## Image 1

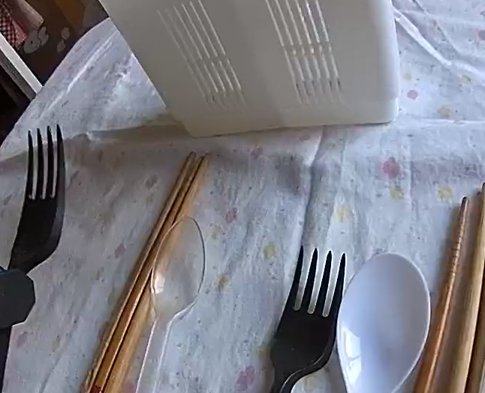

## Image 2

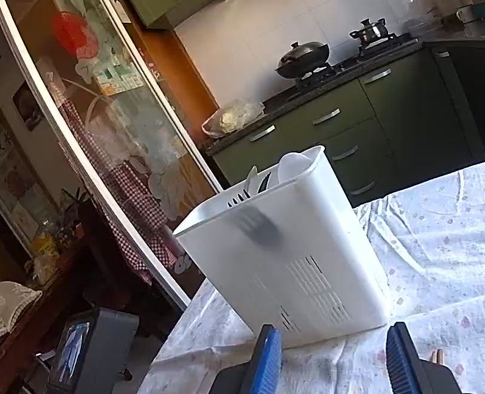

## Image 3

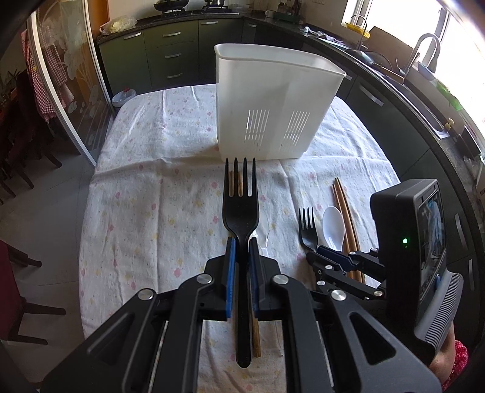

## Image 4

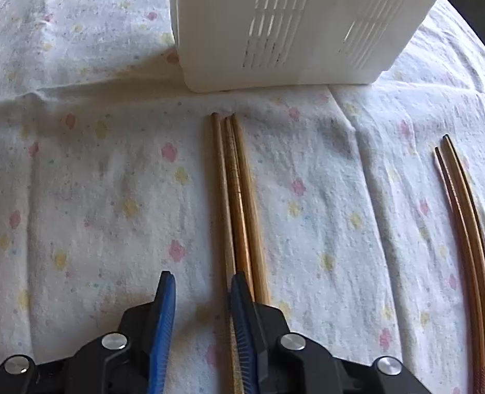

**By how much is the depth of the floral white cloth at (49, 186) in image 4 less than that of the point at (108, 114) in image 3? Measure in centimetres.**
109.2 centimetres

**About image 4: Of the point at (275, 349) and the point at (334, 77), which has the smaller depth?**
The point at (275, 349)

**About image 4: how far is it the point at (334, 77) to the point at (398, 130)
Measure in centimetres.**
Around 5.3 centimetres

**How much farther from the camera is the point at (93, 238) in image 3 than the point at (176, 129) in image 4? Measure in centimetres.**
3.2 centimetres

